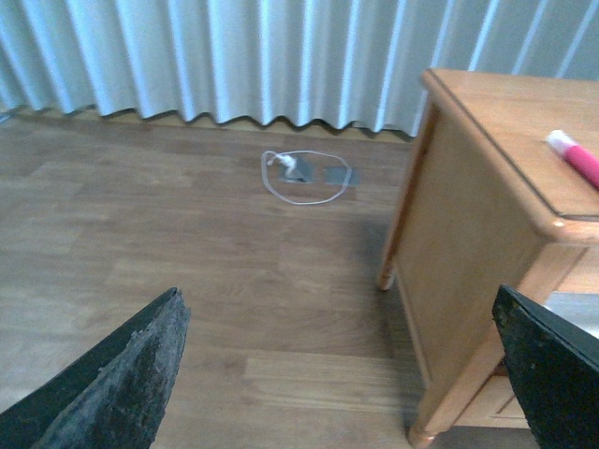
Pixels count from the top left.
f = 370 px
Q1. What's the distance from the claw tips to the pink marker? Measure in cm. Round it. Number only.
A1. 37

